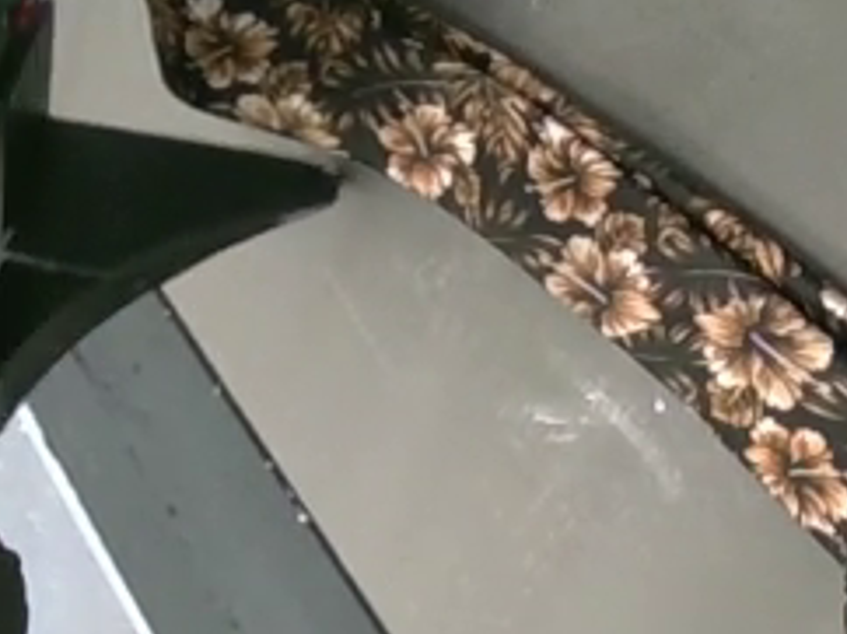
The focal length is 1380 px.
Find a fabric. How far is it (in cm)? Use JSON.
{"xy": [285, 36], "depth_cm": 32.9}
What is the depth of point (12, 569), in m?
0.144
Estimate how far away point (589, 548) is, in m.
0.328
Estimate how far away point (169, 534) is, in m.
0.485
